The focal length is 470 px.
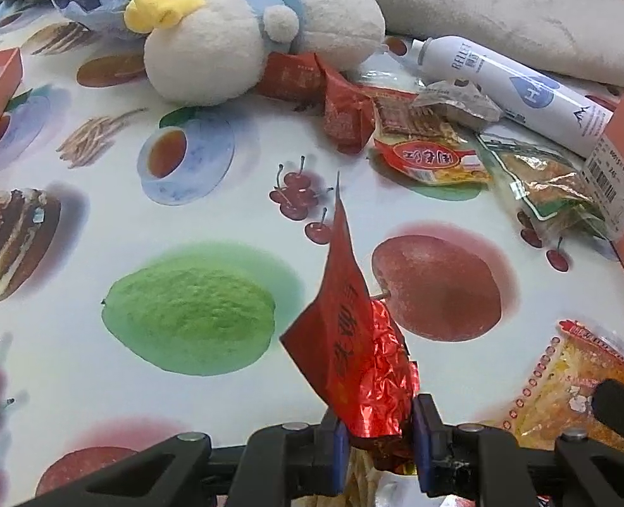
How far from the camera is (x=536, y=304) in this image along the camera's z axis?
0.276m

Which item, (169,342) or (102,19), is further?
(102,19)

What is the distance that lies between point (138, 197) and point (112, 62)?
20.3 centimetres

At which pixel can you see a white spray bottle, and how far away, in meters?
(517,81), 0.401 meters

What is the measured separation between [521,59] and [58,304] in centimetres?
55.7

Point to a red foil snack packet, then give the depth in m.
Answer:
(353, 335), 0.125 m

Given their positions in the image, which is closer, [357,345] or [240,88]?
[357,345]

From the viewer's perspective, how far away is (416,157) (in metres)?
0.356

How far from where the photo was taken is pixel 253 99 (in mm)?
382

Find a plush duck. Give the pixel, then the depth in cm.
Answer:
(252, 43), 31.2 cm

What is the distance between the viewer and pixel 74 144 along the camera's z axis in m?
0.314

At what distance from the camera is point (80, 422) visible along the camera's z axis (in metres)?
0.185

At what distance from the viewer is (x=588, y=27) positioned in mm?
528

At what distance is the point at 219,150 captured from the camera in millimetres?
330

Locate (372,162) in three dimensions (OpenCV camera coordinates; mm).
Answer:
(44, -68, 348)

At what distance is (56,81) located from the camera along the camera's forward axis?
1.214 ft

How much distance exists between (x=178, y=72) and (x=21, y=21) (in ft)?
1.169

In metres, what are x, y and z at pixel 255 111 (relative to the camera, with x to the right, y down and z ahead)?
(-0.047, -0.114, 0.369)

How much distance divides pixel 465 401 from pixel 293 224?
14.6cm

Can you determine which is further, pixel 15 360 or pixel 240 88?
pixel 240 88
